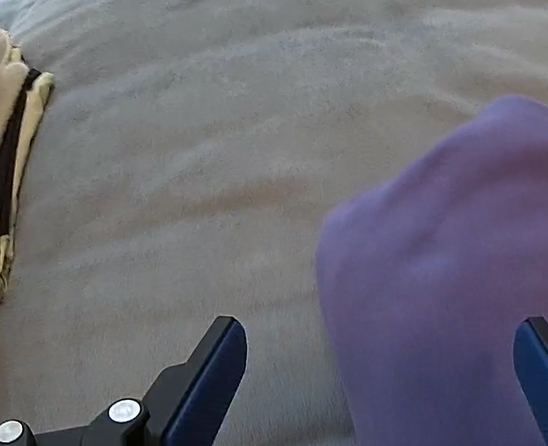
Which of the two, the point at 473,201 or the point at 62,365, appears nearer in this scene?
the point at 473,201

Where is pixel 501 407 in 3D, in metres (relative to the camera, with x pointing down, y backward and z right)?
(0.066, -0.129, 0.076)

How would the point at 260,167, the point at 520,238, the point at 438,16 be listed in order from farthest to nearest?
the point at 438,16 > the point at 260,167 > the point at 520,238

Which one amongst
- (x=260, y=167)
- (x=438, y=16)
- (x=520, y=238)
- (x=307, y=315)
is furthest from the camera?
(x=438, y=16)

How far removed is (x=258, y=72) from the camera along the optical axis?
348 millimetres

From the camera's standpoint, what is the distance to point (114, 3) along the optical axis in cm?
43.1

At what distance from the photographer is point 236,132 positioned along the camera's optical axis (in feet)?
1.051

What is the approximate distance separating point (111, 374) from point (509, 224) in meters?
0.226

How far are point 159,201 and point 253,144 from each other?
0.077 metres

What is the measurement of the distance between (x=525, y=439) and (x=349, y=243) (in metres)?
0.114

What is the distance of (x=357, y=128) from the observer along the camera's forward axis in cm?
30.6

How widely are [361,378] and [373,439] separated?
0.026 metres

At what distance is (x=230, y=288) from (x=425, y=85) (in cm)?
21.3

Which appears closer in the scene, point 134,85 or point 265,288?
point 265,288

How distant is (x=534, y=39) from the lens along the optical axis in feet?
1.094

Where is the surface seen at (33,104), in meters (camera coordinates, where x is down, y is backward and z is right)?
(-0.108, -0.368, -0.239)

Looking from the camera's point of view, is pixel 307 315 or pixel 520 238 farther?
pixel 307 315

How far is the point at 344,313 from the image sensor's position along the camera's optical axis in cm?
18.7

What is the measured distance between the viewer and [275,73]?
0.344m

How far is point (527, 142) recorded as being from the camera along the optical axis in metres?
0.168

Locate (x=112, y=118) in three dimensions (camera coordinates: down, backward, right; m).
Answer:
(-0.085, -0.347, -0.139)

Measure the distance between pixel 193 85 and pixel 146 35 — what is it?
10.1 centimetres

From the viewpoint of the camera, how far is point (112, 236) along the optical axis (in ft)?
0.961
